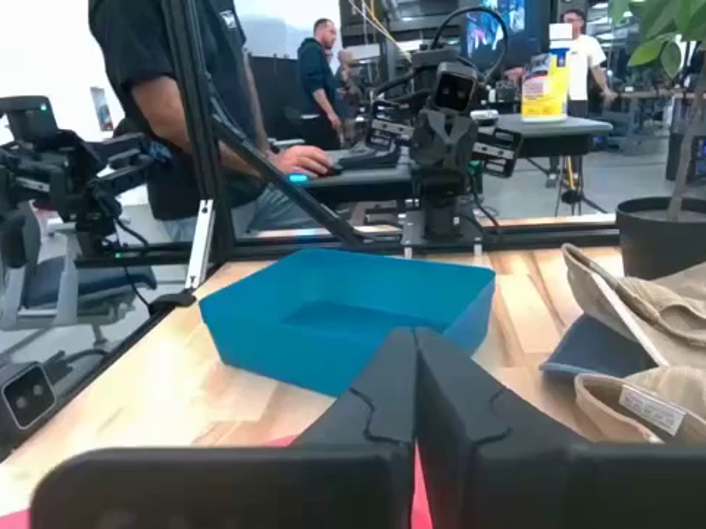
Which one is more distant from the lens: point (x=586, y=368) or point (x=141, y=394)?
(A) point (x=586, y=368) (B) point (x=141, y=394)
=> (B)
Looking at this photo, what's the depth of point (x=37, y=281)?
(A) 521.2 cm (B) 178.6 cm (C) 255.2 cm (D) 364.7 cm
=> (B)
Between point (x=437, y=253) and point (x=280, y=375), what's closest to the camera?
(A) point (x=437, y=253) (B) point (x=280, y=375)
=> (B)
